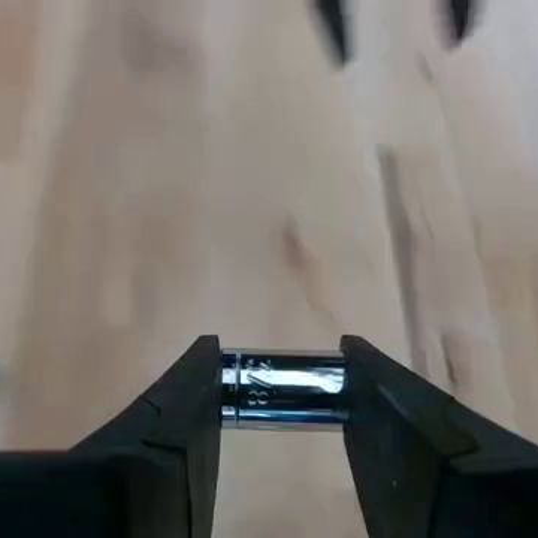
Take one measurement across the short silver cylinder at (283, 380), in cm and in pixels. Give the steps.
Actual size: about 1.5 cm
Endpoints: (283, 428), (284, 352)
Apparent size = sqrt((284 - 283)^2 + (428 - 352)^2) = 76 px
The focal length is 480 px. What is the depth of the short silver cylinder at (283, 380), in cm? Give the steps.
Depth = focal length * actual size / apparent size = 480 * 1.5 / 76 = 9.5 cm
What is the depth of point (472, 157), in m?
0.260
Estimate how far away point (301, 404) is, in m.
0.091
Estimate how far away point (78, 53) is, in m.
0.255
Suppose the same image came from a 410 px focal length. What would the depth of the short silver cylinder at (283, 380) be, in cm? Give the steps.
Depth = focal length * actual size / apparent size = 410 * 1.5 / 76 = 8.1 cm
